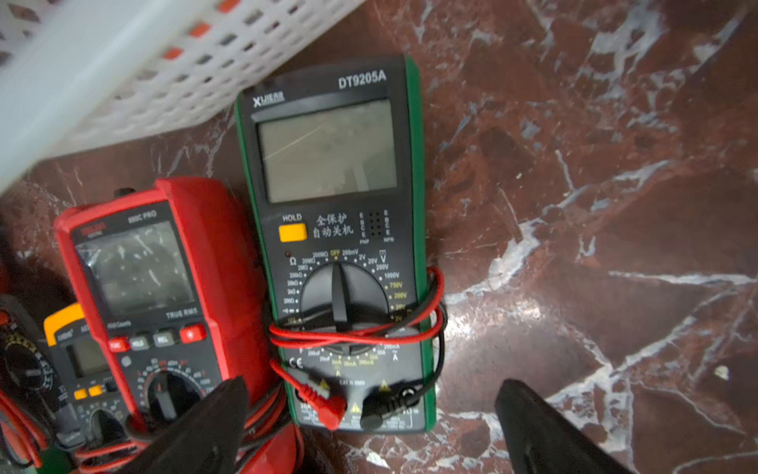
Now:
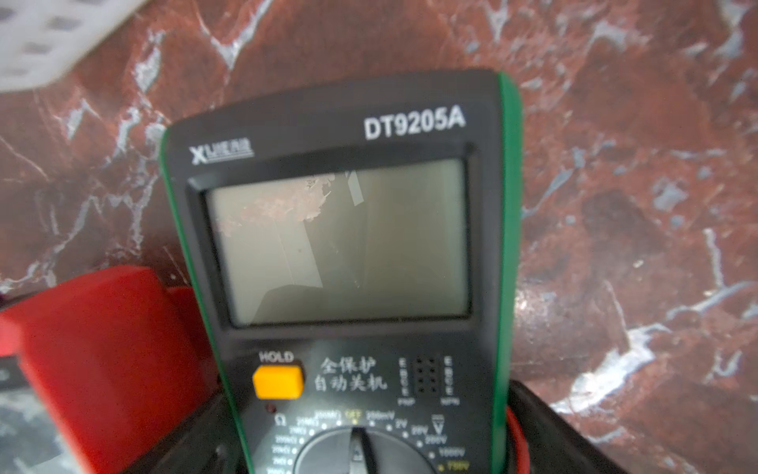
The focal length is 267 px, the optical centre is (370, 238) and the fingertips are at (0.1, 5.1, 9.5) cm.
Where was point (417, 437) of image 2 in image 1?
[371, 266]
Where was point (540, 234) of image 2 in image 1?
[455, 158]
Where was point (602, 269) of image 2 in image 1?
[497, 181]
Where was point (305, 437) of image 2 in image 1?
[307, 272]
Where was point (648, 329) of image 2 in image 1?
[532, 222]
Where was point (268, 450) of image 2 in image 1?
[285, 284]
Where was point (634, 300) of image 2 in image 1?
[520, 202]
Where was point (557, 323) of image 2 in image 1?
[473, 220]
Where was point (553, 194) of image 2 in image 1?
[460, 132]
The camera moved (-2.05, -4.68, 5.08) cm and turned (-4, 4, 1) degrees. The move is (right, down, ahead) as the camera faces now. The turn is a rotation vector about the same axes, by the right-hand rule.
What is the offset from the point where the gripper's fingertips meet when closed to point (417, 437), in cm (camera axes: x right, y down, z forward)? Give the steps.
Same point in image 1: (371, 266)
Lens distortion: small
Corrected for the turn = (371, 266) rotated by (4, -4, -1) degrees = (353, 247)
Disparity in y = 247 - 437 = -190 px
Pixels from centre = 247 - 238 = 9 px
Depth = (focal length × move down - pixels from centre × move ahead) / disparity = (267 × (-4.68) - 9 × 5.08) / (-190) = (-1249.56 - 45.72) / (-190) = -1295.28 / (-190) = 6.8 cm
Right of the camera ≈ 1.2 cm
Down from the camera ≈ 4.8 cm
From the fingertips = (right, down, depth) - fingertips = (1.2, 4.8, 6.8) - (0.1, 5.1, 9.5) = (1.1, -0.3, -2.7) cm
Between the fingers? maybe
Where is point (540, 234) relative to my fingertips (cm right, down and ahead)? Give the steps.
Same point in image 1: (455, 158)
Lens distortion: small
Corrected for the turn = (455, 158) rotated by (4, -4, -1) degrees = (435, 138)
Disparity in x = 435 - 540 = -105 px
Pixels from centre = 435 - 370 = 65 px
Depth = (focal length × move right - pixels from centre × move ahead) / disparity = (267 × (-2.05) - 65 × 5.08) / (-105) = (-547.35 - 330.2) / (-105) = -877.55 / (-105) = 8.4 cm
Right of the camera = (x - centre x) × depth / focal length = (540 - 370) × 8.4 / 267 = 5.3 cm
Down from the camera = (y - centre y) × depth / focal length = (234 - 238) × 8.4 / 267 = -0.1 cm
From the fingertips = (right, down, depth) - fingertips = (5.3, -0.1, 8.4) - (0.1, 5.1, 9.5) = (5.2, -5.2, -1.1) cm
Between the fingers? no
